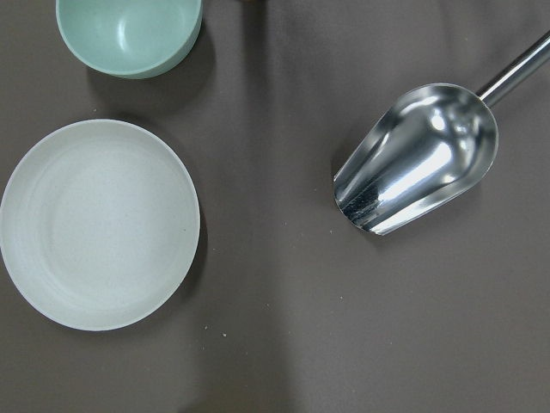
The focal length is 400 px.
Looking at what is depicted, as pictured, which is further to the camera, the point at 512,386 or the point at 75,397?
the point at 75,397

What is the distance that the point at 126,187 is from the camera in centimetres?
40.2

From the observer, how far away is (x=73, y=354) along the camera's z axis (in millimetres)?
399

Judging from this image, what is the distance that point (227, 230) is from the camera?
15.45 inches

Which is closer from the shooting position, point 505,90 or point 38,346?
point 505,90

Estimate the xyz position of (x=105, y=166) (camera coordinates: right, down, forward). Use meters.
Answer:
(-0.174, -0.039, 0.405)

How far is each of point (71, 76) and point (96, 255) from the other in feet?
0.619

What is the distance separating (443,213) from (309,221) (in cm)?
12.6

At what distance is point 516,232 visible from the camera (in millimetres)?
369

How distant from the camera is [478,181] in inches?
13.51

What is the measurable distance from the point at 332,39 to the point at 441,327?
0.970 feet

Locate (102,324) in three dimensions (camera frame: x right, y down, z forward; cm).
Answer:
(-16.9, 11.6, 38.6)

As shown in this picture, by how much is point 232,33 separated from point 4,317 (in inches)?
14.70

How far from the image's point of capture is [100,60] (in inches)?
14.76

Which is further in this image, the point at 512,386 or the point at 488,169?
the point at 512,386

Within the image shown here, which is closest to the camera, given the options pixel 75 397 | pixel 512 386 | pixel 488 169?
pixel 488 169

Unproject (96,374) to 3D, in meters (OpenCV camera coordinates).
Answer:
(-0.179, 0.169, 0.396)

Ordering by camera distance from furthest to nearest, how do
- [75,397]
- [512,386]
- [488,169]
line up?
1. [75,397]
2. [512,386]
3. [488,169]

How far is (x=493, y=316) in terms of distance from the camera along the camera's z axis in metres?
0.367

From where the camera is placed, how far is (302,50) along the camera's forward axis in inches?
15.54

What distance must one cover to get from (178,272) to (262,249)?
0.085 metres

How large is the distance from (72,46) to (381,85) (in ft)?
0.948

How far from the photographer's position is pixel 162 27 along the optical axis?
0.403 meters
